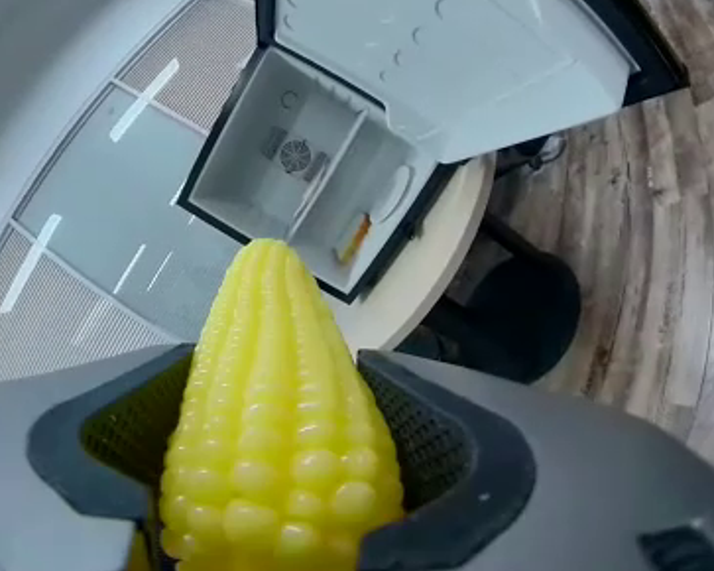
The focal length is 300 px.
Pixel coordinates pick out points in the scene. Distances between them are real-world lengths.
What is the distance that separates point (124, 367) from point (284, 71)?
2.174 feet

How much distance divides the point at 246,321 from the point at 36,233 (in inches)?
78.76

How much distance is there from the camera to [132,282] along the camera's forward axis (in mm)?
1309

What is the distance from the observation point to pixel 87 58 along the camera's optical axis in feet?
3.333

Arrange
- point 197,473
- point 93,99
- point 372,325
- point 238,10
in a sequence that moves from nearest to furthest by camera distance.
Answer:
point 197,473 < point 372,325 < point 93,99 < point 238,10

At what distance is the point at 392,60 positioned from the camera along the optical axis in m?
0.347

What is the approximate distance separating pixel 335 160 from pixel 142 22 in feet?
6.735

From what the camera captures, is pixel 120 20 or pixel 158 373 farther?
pixel 120 20

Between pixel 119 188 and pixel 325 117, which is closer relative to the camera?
pixel 325 117

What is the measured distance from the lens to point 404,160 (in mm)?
691

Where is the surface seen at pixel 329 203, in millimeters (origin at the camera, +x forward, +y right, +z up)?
(766, -68, 213)

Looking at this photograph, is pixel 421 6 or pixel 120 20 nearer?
pixel 421 6

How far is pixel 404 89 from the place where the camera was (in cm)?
40.5

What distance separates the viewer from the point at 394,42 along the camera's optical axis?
12.18 inches

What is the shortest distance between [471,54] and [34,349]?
2224 mm

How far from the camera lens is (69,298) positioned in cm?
117.8

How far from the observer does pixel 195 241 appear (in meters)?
1.420

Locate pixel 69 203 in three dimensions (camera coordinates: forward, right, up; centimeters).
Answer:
(112.1, -158.3, 37.3)

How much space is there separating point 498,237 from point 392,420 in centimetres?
112.0

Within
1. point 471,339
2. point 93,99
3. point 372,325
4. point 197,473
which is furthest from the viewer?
point 93,99

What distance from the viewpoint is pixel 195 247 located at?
1423 mm

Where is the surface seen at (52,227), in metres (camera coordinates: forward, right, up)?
(1.092, -1.677, 0.224)

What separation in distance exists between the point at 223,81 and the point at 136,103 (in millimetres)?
572
